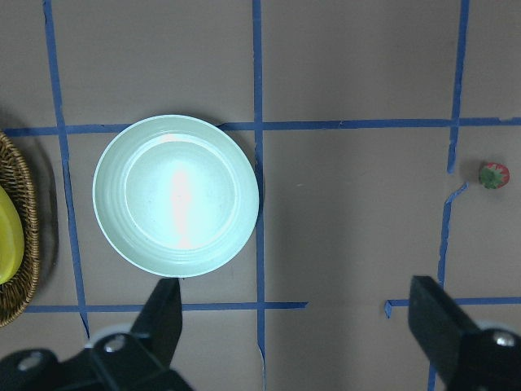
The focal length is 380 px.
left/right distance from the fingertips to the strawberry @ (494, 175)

Something like 0.250 meters to the right.

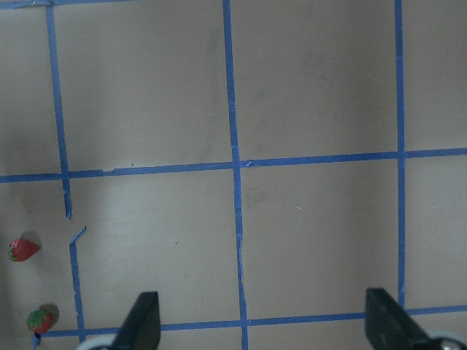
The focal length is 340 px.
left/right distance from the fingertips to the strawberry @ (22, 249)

Something like 0.310 meters to the left.

